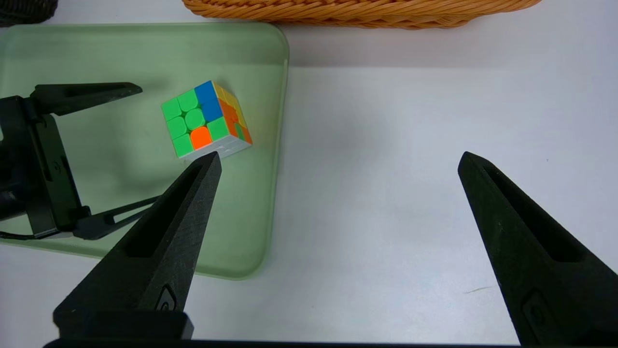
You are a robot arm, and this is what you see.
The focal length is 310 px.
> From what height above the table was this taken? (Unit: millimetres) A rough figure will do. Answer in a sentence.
It's 313 mm up.
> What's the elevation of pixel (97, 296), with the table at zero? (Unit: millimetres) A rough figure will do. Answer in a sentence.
It's 258 mm up.
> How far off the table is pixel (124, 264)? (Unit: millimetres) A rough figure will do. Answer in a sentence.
It's 250 mm up.
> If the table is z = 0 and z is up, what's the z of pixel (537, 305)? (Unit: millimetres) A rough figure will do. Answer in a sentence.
Its height is 229 mm.
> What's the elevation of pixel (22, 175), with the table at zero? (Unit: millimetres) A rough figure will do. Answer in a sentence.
Its height is 133 mm.
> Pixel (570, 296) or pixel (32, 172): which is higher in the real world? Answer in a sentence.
Pixel (570, 296) is higher.
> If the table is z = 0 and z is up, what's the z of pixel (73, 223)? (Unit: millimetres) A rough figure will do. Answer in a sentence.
It's 107 mm up.
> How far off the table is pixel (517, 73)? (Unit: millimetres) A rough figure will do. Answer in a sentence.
It's 0 mm up.
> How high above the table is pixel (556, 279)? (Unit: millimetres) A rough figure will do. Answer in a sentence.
It's 236 mm up.
